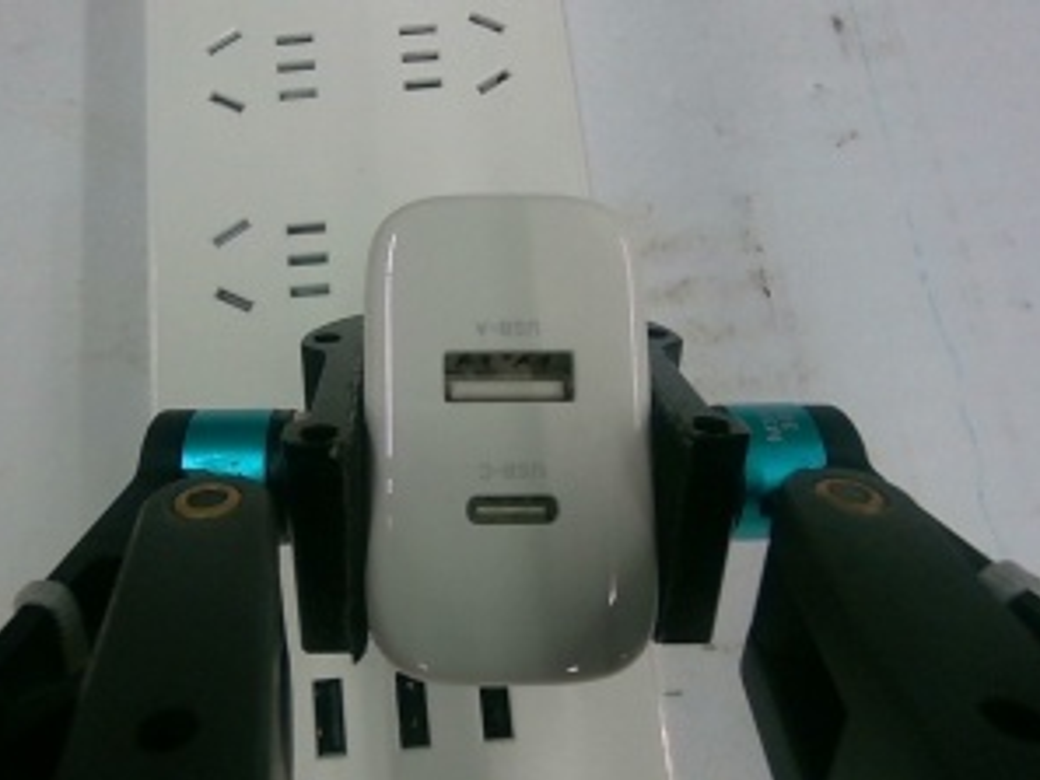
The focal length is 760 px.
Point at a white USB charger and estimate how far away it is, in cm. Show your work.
Location: (509, 473)
Opposite edges: (507, 196), (514, 682)
Size in pixels = √((514 - 507)² + (682 - 196)²) = 486 px
Real size ≈ 6.0 cm
Distance = focal length · real size / size in pixels = 760 · 6.0 / 486 = 9.4 cm
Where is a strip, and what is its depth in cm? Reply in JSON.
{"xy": [365, 141], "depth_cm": 15.0}
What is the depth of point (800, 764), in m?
0.071
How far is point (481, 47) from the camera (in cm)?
15.4
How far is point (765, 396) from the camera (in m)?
0.171
